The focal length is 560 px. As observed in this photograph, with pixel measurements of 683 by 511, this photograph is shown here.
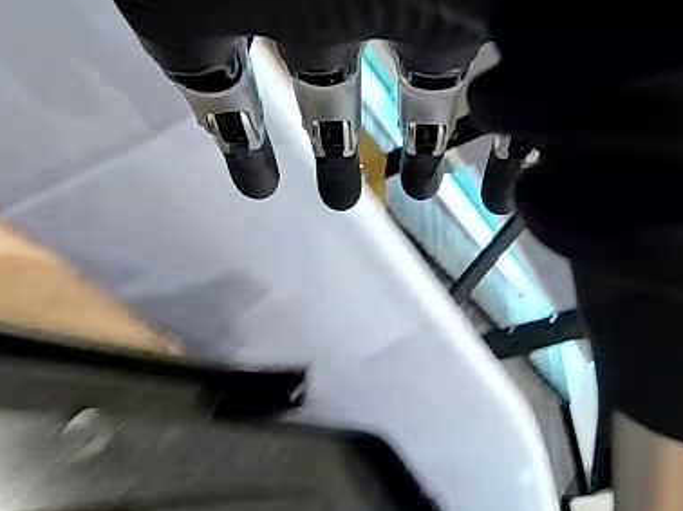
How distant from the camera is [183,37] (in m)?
0.094

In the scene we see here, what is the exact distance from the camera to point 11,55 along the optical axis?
0.208 meters

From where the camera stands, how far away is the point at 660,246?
2.02 inches

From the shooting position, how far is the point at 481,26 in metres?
0.061

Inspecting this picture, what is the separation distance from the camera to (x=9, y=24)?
202 mm

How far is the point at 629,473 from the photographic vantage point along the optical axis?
0.217 feet

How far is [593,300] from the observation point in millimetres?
60

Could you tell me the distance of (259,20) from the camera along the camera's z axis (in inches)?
3.29

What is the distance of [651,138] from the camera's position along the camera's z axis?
5.0cm
